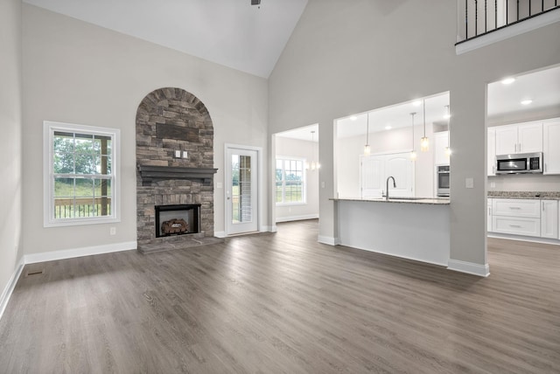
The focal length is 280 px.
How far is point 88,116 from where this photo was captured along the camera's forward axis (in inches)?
188

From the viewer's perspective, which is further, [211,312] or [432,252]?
[432,252]

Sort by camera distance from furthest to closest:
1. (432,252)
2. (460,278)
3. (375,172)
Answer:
(375,172)
(432,252)
(460,278)

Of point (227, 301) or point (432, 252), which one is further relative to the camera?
point (432, 252)

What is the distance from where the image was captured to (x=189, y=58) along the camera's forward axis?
5.95 m

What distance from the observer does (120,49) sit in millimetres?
5117

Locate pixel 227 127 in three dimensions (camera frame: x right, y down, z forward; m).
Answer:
(-1.22, -1.41, 6.53)

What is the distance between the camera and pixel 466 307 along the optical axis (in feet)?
8.76

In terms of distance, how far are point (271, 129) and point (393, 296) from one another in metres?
5.16

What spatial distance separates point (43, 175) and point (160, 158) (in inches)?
71.3

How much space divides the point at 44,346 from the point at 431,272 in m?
4.17

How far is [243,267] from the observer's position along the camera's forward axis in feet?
13.1

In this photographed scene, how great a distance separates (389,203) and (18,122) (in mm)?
5662

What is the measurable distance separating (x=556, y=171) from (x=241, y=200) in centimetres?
665

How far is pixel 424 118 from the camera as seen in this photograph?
23.0 ft

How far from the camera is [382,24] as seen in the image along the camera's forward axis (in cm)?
464

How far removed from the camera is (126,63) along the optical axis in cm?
518

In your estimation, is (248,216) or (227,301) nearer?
(227,301)

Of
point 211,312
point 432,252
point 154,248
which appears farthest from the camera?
point 154,248

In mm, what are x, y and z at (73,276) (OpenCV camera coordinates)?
(-2734, 1185, 3680)

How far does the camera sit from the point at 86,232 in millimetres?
4766

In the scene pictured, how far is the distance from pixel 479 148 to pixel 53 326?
499cm

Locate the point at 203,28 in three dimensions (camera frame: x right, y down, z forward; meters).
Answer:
(-1.55, -3.21, 5.63)
